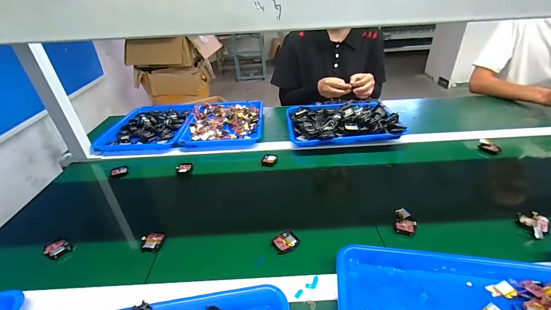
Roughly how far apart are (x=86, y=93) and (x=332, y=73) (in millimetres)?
1499

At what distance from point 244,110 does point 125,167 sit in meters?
0.397

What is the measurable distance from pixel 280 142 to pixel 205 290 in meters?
0.428

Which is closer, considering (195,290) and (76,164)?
(195,290)

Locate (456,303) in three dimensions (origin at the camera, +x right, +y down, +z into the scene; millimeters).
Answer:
(257, 211, 381)

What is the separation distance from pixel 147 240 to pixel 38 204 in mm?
341

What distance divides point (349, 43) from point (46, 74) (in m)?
0.908

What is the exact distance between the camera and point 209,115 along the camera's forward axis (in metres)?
0.943

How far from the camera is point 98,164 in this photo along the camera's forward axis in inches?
30.46

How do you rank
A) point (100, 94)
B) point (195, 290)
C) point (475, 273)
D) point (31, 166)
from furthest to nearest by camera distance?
point (100, 94), point (31, 166), point (195, 290), point (475, 273)

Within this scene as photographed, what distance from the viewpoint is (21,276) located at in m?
0.496

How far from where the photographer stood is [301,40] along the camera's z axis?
0.983 meters

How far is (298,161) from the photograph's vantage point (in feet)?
2.388

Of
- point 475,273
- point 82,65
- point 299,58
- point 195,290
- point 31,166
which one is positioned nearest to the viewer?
point 475,273

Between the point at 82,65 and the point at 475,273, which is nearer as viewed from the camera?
the point at 475,273

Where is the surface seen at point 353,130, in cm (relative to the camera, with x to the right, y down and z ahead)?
(21.7, -6.8, 74.6)

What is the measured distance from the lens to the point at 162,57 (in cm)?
179.8

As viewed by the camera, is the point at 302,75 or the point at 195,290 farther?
the point at 302,75

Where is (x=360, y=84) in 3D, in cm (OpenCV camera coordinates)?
(28.6, -23.7, 89.9)

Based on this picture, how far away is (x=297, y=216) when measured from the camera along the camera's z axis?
0.711m

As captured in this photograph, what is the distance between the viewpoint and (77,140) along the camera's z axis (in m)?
0.723

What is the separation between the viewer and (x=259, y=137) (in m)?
0.793

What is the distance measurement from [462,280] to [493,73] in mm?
969
